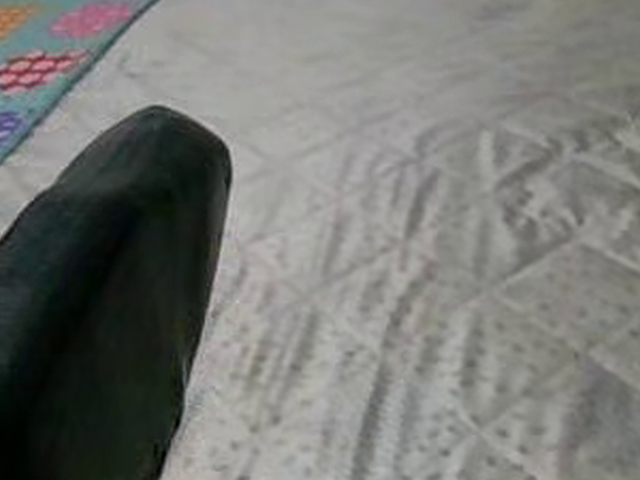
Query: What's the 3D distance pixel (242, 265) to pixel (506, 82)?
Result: The actual distance between pixel (242, 265) and pixel (506, 82) is close to 14.6 in.
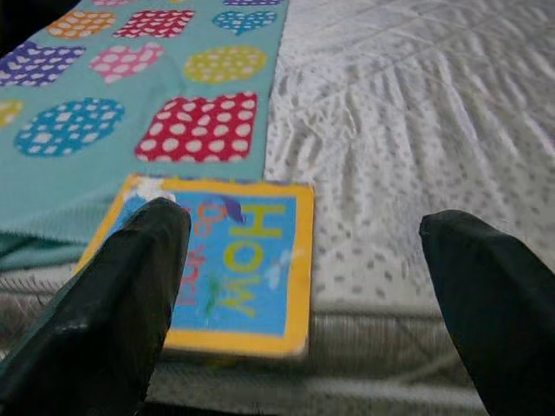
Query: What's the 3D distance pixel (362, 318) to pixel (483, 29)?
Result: The actual distance between pixel (362, 318) and pixel (483, 29) is close to 23.4 in.
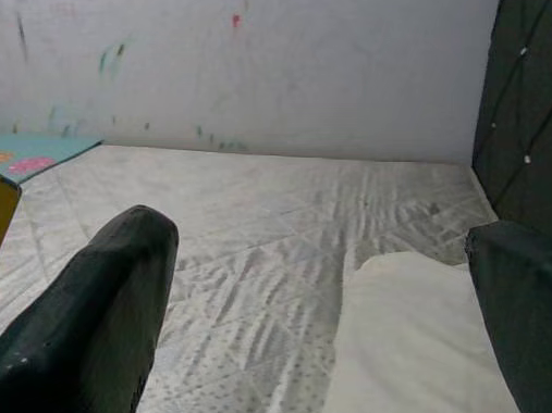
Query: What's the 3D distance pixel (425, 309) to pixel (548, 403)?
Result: The actual distance between pixel (425, 309) and pixel (548, 403) is close to 16.8 in.
